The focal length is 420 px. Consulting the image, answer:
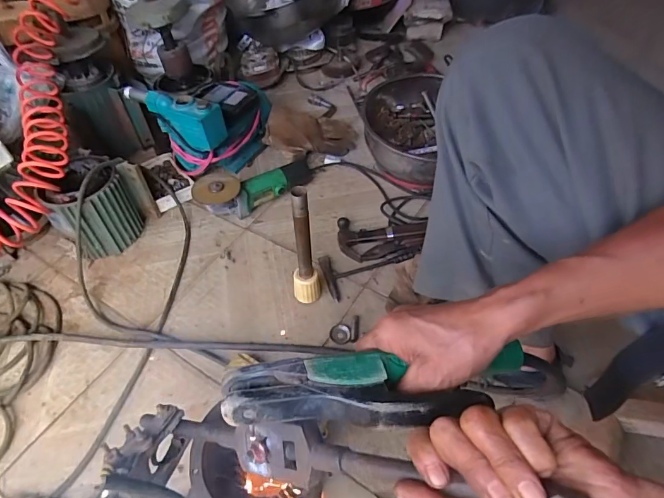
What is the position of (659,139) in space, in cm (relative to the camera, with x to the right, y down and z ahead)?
(27.0, -9.1, 36.6)

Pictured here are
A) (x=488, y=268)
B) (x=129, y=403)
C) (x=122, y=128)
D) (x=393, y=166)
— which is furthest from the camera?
(x=122, y=128)

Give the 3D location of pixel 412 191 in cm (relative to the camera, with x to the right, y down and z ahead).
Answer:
(18.2, -13.2, 97.1)

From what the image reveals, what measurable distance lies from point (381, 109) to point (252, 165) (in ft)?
1.176

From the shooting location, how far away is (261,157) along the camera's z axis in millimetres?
1073

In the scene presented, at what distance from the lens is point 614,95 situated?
1.206 feet

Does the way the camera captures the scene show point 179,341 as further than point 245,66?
No

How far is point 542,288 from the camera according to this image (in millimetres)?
330

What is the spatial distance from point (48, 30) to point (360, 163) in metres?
0.761

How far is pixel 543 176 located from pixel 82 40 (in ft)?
3.324

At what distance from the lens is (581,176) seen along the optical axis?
384 millimetres

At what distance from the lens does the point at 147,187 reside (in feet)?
2.831

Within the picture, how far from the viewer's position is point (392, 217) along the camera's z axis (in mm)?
901

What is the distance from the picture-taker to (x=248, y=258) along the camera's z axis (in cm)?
85.5

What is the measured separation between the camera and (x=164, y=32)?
101.4cm

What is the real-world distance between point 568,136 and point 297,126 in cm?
75.3

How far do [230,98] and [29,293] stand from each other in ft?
1.941

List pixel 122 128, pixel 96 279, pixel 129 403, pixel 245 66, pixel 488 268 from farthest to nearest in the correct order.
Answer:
pixel 245 66 → pixel 122 128 → pixel 96 279 → pixel 129 403 → pixel 488 268

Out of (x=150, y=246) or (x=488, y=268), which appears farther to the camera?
(x=150, y=246)

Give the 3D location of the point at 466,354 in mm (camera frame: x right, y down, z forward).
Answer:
(103, 81, 330)

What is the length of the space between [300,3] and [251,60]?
23.2 centimetres

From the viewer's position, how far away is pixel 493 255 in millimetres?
510
